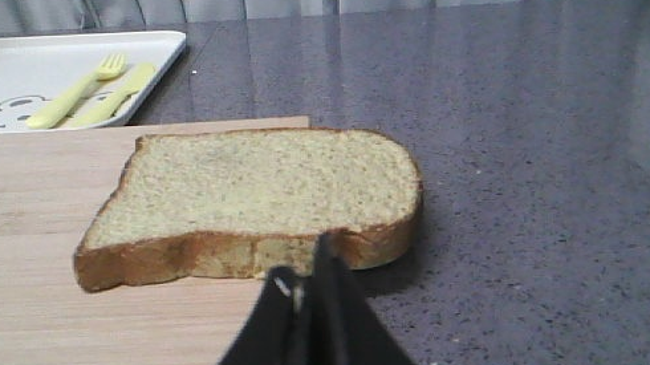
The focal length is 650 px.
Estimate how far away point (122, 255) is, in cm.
25.6
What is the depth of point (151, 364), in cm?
22.1
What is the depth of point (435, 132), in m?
0.42
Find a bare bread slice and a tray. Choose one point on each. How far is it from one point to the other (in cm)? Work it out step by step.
Bare bread slice: pixel (238, 203), depth ≈ 28.2 cm
Tray: pixel (4, 77), depth ≈ 59.4 cm
Difference across the image ≈ 25.2 cm
Depth difference = 59.4 − 28.2 = 31.2 cm
Total distance = √(difference across the image² + depth difference²) = √(25.2² + 31.2²) = 40.1 cm
